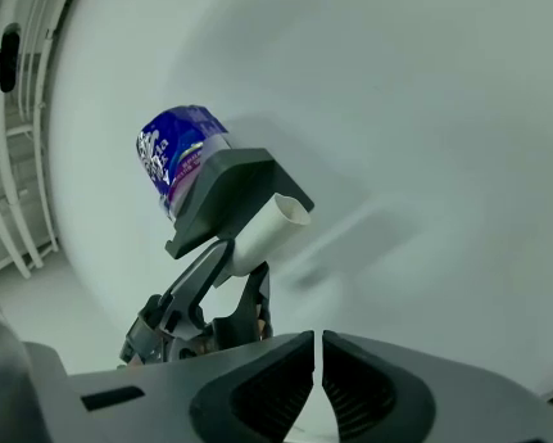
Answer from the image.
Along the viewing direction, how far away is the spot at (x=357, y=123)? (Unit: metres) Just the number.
0.184
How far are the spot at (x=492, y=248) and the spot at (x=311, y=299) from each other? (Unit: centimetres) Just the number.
26.9
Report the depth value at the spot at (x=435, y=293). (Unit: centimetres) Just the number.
19.4
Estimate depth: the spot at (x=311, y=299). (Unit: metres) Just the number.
0.292
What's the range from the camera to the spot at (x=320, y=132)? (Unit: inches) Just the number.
8.1
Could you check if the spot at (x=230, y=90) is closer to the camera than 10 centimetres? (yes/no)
No
